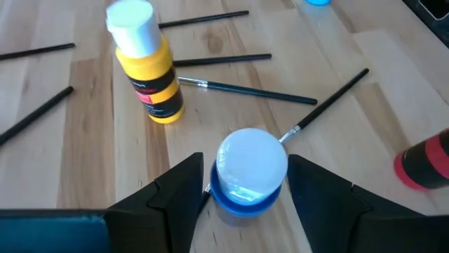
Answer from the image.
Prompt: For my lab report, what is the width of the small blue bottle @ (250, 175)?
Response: Around 2.6 cm.

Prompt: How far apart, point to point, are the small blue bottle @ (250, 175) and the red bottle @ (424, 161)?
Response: Around 14.9 cm.

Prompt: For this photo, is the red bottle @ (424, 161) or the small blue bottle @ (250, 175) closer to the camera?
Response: The small blue bottle.

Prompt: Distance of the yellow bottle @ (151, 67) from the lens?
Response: Around 14.1 cm.

